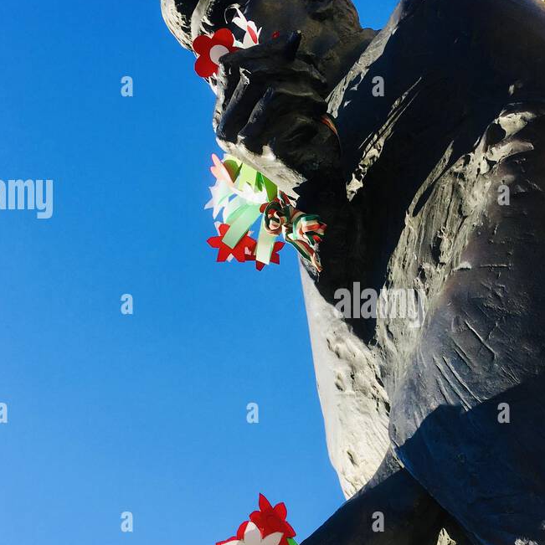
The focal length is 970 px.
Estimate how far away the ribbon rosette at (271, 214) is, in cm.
233.4
